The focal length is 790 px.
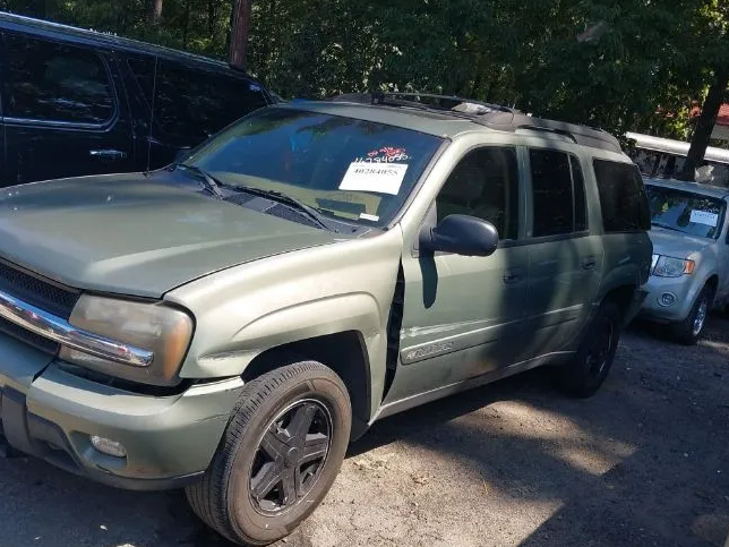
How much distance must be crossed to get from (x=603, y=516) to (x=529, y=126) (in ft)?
7.39

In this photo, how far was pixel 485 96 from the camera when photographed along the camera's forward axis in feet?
51.1

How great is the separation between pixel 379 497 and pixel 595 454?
175cm

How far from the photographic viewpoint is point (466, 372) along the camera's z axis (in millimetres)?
4291

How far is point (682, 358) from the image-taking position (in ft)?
25.6

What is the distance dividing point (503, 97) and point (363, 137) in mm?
11018

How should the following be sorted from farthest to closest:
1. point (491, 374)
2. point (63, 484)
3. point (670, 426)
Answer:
point (670, 426)
point (491, 374)
point (63, 484)

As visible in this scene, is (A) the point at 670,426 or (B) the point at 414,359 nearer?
(B) the point at 414,359

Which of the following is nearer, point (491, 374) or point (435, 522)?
point (435, 522)

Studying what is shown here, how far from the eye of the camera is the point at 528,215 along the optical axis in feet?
15.0

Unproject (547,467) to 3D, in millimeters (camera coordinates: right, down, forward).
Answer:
(1073, 1138, 4665)

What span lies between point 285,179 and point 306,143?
0.31 meters

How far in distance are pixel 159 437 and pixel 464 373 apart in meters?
2.01

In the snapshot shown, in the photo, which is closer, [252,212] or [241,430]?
[241,430]

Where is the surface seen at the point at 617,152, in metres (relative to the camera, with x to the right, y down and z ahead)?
(1.79, -0.86, 5.71)

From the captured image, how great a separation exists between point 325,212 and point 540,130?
1795 millimetres

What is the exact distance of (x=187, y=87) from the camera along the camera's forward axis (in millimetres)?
6581

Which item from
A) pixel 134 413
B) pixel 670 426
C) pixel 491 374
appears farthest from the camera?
pixel 670 426

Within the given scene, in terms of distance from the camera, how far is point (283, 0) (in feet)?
60.6

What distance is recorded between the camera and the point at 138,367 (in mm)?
2743

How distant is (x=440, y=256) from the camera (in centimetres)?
385

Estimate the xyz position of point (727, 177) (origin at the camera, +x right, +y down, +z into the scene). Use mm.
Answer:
(11413, -3020, 25483)

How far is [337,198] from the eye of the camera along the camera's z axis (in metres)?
3.86
